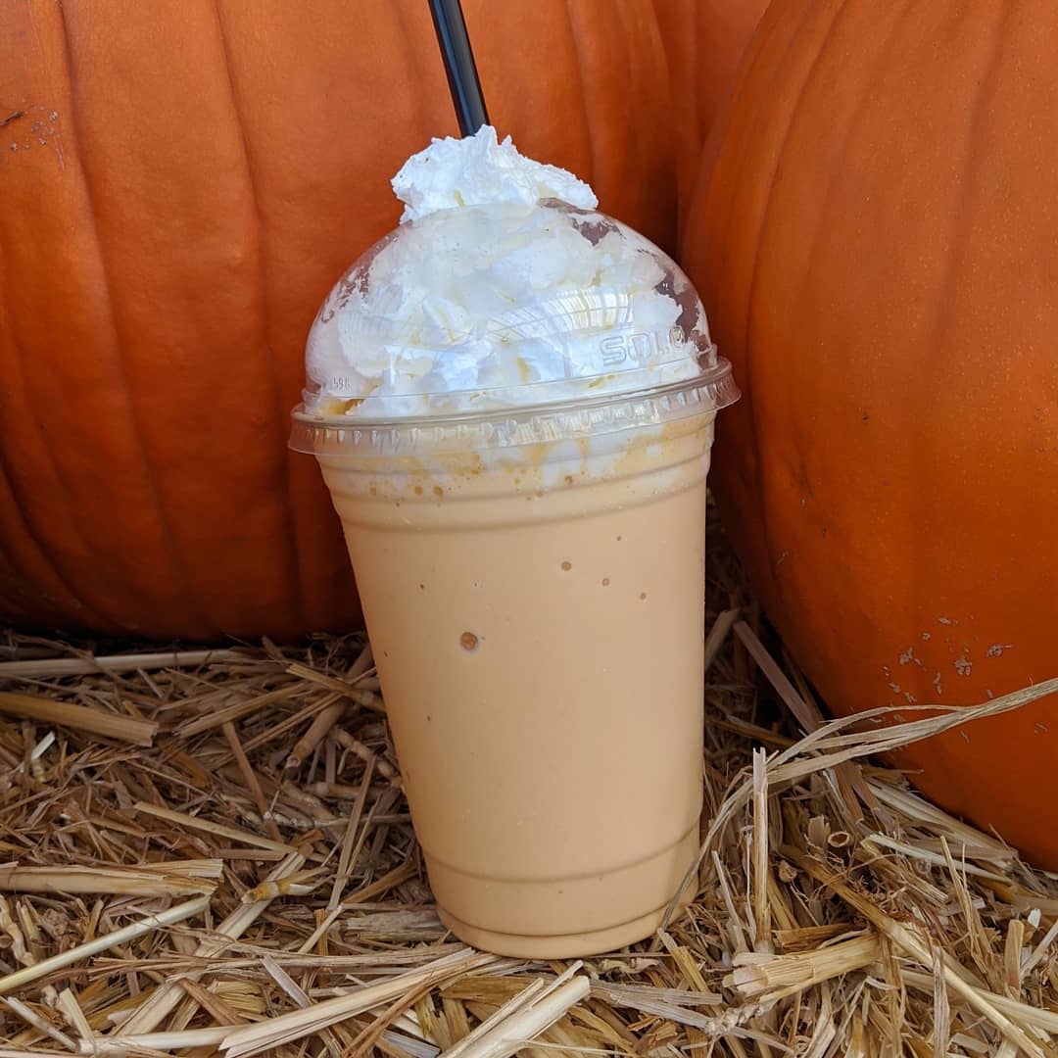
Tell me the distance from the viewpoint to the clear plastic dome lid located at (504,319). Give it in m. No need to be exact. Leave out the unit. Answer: 0.39
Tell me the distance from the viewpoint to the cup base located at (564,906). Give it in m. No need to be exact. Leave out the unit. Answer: 0.43
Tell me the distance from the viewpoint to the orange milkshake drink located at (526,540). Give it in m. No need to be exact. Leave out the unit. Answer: 0.40
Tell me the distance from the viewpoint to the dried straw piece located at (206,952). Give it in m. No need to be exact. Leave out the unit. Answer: 0.43
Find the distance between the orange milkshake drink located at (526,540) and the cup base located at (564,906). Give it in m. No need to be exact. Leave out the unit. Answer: 0.09
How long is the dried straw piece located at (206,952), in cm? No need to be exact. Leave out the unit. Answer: 6
